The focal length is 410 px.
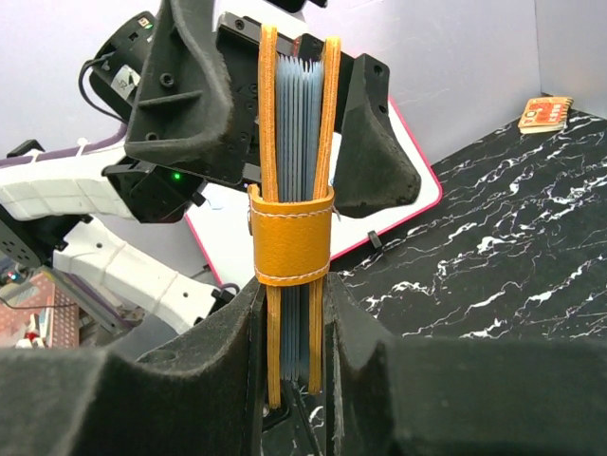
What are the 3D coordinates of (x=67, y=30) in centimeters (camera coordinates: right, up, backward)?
(-33.9, 28.4, -60.2)

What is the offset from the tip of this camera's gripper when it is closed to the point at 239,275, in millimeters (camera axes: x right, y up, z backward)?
(-107, -64, -567)

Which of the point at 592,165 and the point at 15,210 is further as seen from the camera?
the point at 592,165

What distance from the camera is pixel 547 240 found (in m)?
0.589

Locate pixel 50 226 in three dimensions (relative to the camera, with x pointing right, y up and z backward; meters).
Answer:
(-0.287, 0.001, -0.474)

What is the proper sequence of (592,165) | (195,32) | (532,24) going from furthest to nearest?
(532,24)
(592,165)
(195,32)

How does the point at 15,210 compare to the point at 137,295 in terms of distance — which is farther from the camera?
the point at 137,295

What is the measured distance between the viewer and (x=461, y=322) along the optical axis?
546 mm

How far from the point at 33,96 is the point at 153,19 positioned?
47.3cm

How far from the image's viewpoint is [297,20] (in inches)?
10.25

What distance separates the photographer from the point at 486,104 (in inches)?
34.49

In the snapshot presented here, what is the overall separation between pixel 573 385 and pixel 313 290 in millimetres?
91

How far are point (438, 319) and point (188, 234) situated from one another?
50.5cm

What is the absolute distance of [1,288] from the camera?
117.4 cm

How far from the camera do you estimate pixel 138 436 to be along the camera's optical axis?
44mm

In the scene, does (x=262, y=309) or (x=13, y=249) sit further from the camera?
(x=13, y=249)

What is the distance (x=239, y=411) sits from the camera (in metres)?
0.083

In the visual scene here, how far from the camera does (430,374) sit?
3.1cm

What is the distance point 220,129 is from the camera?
0.479ft

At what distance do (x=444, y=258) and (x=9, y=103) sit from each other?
0.705m

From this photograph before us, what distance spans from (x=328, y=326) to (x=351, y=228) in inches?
23.83

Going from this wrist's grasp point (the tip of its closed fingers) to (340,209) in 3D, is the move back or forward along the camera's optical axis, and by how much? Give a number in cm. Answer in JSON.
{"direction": "forward", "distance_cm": 9.2}

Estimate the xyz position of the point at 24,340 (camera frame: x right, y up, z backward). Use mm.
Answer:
(-556, -224, -829)

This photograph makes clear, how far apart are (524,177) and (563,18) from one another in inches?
12.63

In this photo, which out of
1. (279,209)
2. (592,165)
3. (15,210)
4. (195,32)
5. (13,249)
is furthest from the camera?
(592,165)

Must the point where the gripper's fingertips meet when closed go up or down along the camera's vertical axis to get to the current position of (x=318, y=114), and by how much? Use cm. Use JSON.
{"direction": "up", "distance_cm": 4.8}

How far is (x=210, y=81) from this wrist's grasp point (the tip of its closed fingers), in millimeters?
85
